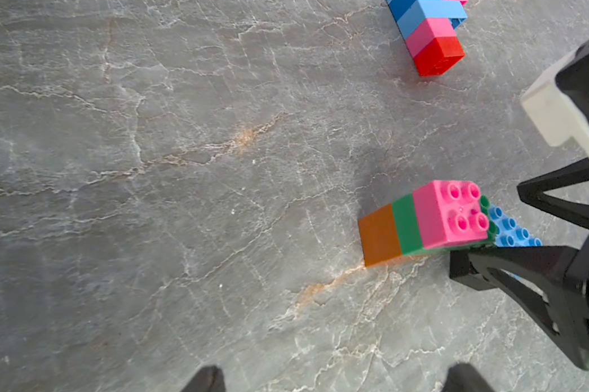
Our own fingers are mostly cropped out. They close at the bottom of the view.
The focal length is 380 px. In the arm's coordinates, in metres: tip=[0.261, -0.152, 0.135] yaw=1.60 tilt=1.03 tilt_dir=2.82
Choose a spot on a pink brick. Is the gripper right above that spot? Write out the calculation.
Pink brick: at (454, 222)
Spot straight below the gripper: (208, 381)
Offset right in the image ≈ 0.097 m
Offset up in the image ≈ 0.070 m
Image right, in the arm's axes = (cos(yaw), sin(yaw)) = (cos(1.60), sin(1.60)) = (-0.029, 1.000)
Image up, in the arm's axes = (-sin(yaw), cos(yaw)) = (-1.000, -0.029)
Move = offset right × image right + offset up × image up = 0.097 × (-0.029, 1.000) + 0.070 × (-1.000, -0.029) = (-0.073, 0.095) m
New position = tip + move = (0.261, -0.152) + (-0.073, 0.095) = (0.188, -0.057) m
Length of the move = √((-0.073)² + 0.095²) = 0.120 m
Lined up (within 0.02 m)? 0.120 ≥ 0.02, so no
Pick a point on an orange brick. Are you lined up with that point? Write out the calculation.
Orange brick: at (375, 226)
Spot straight below the gripper: (208, 381)
Offset right in the image ≈ 0.091 m
Offset up in the image ≈ 0.084 m
Image right, in the arm's axes = (cos(yaw), sin(yaw)) = (cos(1.60), sin(1.60)) = (-0.029, 1.000)
Image up, in the arm's axes = (-sin(yaw), cos(yaw)) = (-1.000, -0.029)
Move = offset right × image right + offset up × image up = 0.091 × (-0.029, 1.000) + 0.084 × (-1.000, -0.029) = (-0.087, 0.089) m
New position = tip + move = (0.261, -0.152) + (-0.087, 0.089) = (0.174, -0.063) m
Length of the move = √((-0.087)² + 0.089²) = 0.124 m
Lined up (within 0.02 m)? 0.124 ≥ 0.02, so no
